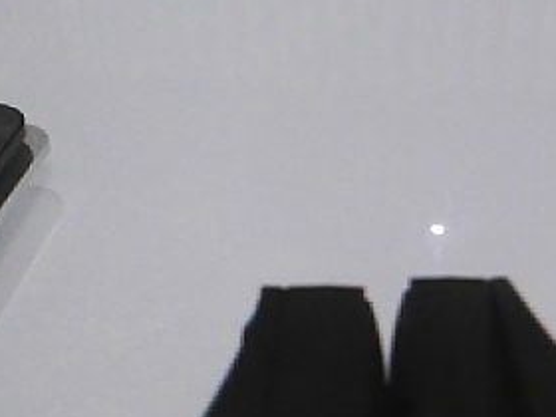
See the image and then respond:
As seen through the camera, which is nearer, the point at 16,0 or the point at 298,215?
the point at 298,215

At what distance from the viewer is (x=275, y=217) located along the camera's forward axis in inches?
17.77

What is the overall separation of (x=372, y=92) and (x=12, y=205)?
20.3cm

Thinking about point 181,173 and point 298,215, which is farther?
point 181,173

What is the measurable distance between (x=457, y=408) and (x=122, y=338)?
30.7 centimetres

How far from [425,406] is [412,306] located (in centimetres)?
2.2

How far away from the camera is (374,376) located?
0.099 m

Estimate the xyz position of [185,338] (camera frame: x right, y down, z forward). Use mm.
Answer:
(-35, 49, 388)

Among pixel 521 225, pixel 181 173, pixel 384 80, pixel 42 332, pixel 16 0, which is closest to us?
pixel 42 332

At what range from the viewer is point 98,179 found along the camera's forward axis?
0.482 m

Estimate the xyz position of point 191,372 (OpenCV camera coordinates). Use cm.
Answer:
(-3.1, 5.9, 37.4)

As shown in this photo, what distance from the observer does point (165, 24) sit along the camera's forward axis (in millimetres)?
632

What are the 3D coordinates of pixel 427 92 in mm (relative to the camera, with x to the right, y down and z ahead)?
(85, -65, 548)

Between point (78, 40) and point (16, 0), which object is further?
point (16, 0)

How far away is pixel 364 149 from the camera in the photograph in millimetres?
498

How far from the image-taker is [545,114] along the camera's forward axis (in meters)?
0.522

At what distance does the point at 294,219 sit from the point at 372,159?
0.063m

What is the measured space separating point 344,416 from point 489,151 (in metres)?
0.416

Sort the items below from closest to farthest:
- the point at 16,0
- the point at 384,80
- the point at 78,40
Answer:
1. the point at 384,80
2. the point at 78,40
3. the point at 16,0

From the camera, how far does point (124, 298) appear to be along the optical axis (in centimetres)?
40.9

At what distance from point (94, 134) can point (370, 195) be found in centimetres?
15.3

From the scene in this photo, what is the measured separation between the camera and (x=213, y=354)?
0.381 m

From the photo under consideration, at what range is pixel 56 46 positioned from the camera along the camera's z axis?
0.610 m
